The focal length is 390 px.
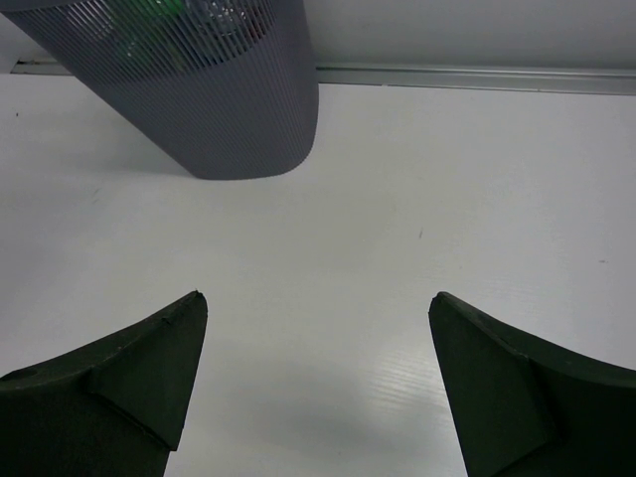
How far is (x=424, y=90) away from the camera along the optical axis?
527mm

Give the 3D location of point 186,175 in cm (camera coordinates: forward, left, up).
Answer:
(55.6, 19.8, 9.7)

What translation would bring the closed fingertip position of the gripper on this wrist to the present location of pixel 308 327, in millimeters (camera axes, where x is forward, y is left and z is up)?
(288, 16, -72)

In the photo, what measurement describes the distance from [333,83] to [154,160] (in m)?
0.29

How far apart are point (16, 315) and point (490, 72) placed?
0.72 metres

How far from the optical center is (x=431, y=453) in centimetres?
36.6

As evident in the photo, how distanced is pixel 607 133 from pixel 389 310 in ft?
1.08

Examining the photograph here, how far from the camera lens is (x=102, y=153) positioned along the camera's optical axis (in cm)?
60.8

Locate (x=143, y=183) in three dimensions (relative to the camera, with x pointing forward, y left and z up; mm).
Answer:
(566, 265, 87)

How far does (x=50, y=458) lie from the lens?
63 mm

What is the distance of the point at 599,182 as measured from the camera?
43.1 cm

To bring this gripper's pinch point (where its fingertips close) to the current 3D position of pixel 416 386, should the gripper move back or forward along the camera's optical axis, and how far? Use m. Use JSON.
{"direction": "forward", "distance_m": 0.242}

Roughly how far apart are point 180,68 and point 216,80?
3.2 cm

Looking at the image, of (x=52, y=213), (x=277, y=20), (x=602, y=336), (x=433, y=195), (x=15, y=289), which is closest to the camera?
(x=277, y=20)

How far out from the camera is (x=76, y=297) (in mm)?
516

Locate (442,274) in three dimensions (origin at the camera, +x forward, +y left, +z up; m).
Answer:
(0.427, -0.128, -0.034)

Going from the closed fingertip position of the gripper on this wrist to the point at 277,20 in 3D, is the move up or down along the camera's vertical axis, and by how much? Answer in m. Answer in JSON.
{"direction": "up", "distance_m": 0.223}

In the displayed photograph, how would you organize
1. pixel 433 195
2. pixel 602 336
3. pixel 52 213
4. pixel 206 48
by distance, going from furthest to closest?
pixel 52 213, pixel 433 195, pixel 602 336, pixel 206 48

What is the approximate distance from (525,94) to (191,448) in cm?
57.5

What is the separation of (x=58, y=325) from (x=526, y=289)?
0.57m

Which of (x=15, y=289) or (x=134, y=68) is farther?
(x=15, y=289)

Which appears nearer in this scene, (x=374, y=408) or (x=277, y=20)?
(x=277, y=20)

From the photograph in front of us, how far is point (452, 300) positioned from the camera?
0.13m

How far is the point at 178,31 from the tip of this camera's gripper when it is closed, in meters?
0.27

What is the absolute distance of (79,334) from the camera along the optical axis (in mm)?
494

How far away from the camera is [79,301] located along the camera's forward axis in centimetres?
51.2

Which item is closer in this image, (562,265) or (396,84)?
(562,265)
